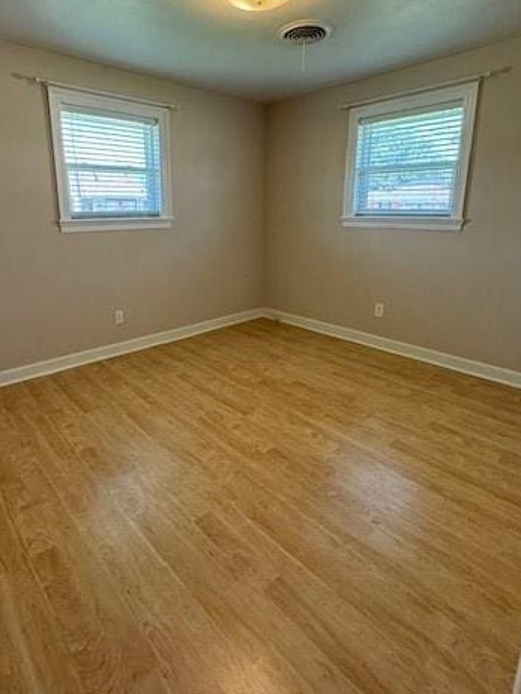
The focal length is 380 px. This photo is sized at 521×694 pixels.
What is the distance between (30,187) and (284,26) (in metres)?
2.08

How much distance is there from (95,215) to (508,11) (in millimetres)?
3101

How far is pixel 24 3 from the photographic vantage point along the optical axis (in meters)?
1.78

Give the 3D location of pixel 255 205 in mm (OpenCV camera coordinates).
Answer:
(-64, -1675, 4274)

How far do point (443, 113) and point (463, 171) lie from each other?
0.51m

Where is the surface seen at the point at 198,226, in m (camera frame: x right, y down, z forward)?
(-0.65, -1.27, 3.78)

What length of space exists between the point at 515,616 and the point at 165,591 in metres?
1.16

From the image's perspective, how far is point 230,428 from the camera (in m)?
2.42

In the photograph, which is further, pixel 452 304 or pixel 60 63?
pixel 452 304

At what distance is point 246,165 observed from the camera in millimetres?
4025

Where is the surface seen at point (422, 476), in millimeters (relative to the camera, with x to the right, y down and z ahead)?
(794, 622, 2116)

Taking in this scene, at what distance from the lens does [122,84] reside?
2812 mm

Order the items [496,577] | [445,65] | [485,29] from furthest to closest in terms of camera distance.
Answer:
1. [445,65]
2. [485,29]
3. [496,577]

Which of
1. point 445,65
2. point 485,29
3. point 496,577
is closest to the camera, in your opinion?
point 496,577

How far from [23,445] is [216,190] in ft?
9.56

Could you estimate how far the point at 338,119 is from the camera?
348 cm

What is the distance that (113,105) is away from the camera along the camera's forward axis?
2811 millimetres

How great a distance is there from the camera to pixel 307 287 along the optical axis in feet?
13.9

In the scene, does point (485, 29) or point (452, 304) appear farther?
point (452, 304)

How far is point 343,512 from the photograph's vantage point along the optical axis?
6.11 feet

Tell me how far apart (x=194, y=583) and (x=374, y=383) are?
6.63ft

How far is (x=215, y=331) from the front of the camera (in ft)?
13.8
